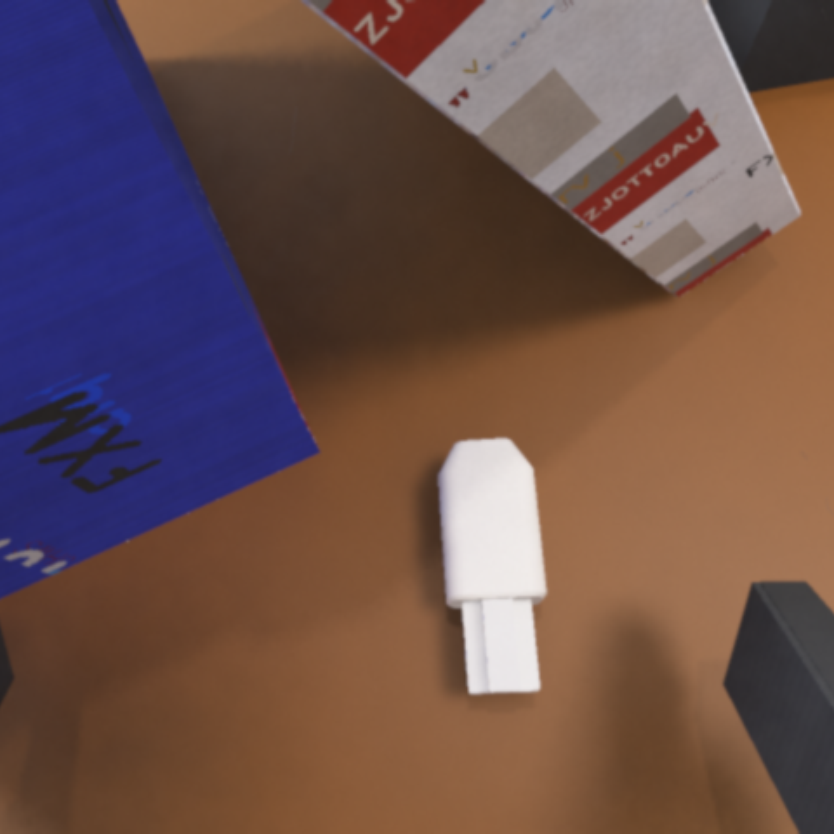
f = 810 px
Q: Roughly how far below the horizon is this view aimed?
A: around 69 deg
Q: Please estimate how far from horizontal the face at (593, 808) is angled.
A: around 0 deg
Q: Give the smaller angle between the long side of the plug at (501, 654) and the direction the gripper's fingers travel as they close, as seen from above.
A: around 88 deg
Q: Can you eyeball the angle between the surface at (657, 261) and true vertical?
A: around 0 deg
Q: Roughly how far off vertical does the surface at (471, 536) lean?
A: around 90 deg
